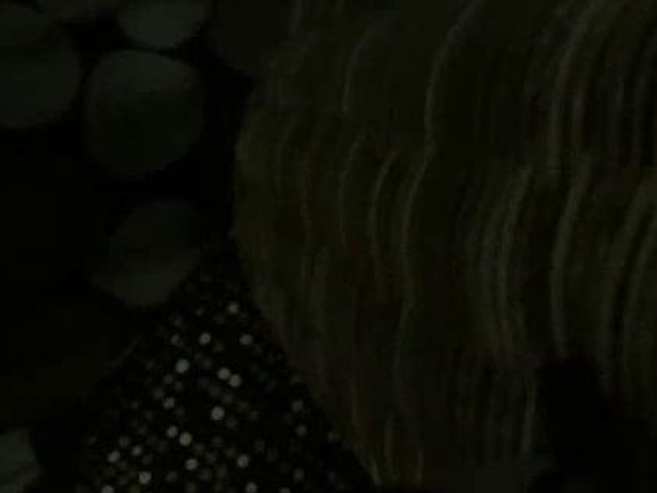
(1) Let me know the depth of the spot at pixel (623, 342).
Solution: 5.9 inches
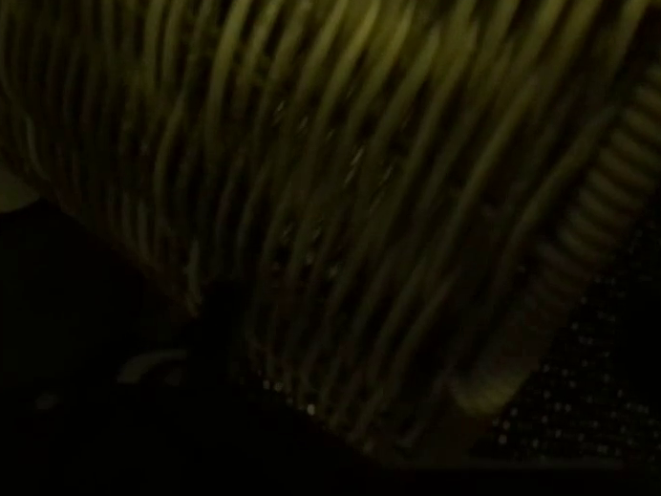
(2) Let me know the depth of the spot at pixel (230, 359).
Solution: 5.2 inches
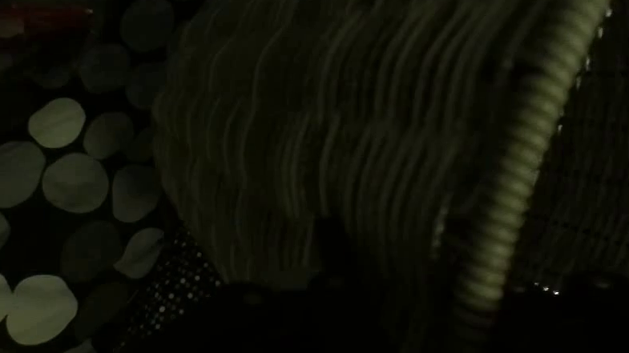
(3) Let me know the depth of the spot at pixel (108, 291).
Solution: 18.8 inches
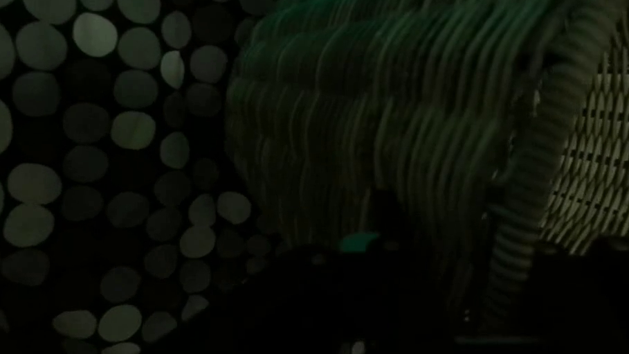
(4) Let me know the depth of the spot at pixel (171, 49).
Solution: 14.5 inches
